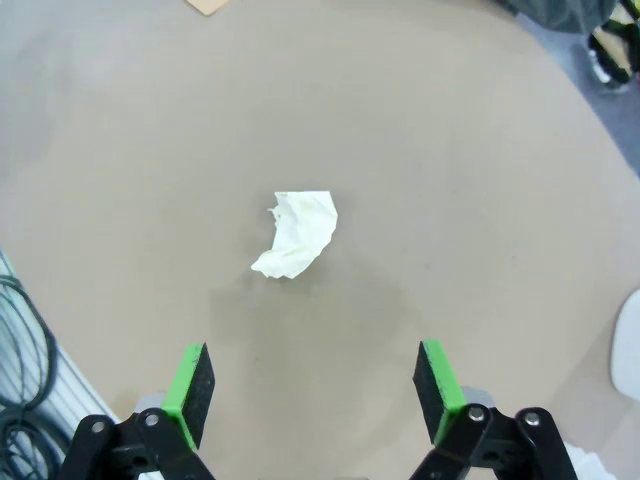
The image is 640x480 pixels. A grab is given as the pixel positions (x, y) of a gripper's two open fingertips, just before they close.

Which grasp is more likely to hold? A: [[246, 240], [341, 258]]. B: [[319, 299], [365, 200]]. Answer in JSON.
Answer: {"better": "A", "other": "misses"}

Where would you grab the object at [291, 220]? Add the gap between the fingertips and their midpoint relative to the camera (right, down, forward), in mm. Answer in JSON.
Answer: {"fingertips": [[285, 286], [309, 181]], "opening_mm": 87, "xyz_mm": [-18, -13, 291]}

